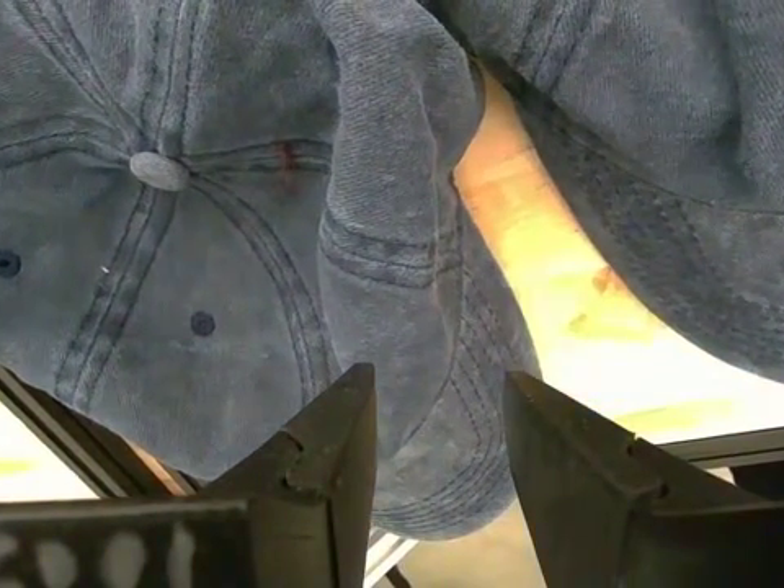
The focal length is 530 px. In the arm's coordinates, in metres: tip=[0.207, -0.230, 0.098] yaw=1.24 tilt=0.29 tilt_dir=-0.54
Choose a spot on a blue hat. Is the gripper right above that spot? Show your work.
Blue hat: at (180, 229)
Where the gripper would land: (444, 274)
Error right in the picture ≈ -0.089 m
Error up in the picture ≈ -0.007 m, after correcting for the viewing angle (in raw pixels, the point is above the landing spot)
Picture right, in the arm's axes = (cos(yaw), sin(yaw)) = (cos(1.24), sin(1.24)) = (0.325, 0.946)
Picture up, in the arm's axes = (-sin(yaw), cos(yaw)) = (-0.946, 0.325)
Move = error right × picture right + error up × picture up = -0.089 × (0.325, 0.946) + (-0.007) × (-0.946, 0.325) = (-0.022, -0.086) m
New position = tip + move = (0.207, -0.230) + (-0.022, -0.086) = (0.185, -0.316) m
Distance to move = √((-0.022)² + (-0.086)²) = 0.089 m
Lined up (within 0.02 m)? 0.089 ≥ 0.02, so no
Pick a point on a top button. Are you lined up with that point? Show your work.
Top button: at (157, 170)
Where the gripper would land: (444, 274)
Error right in the picture ≈ -0.082 m
Error up in the picture ≈ 0.021 m
Picture right, in the arm's axes = (cos(yaw), sin(yaw)) = (cos(1.24), sin(1.24)) = (0.325, 0.946)
Picture up, in the arm's axes = (-sin(yaw), cos(yaw)) = (-0.946, 0.325)
Move = error right × picture right + error up × picture up = -0.082 × (0.325, 0.946) + 0.021 × (-0.946, 0.325) = (-0.047, -0.071) m
New position = tip + move = (0.207, -0.230) + (-0.047, -0.071) = (0.160, -0.301) m
Distance to move = √((-0.047)² + (-0.071)²) = 0.085 m
Lined up (within 0.02 m)? 0.085 ≥ 0.02, so no
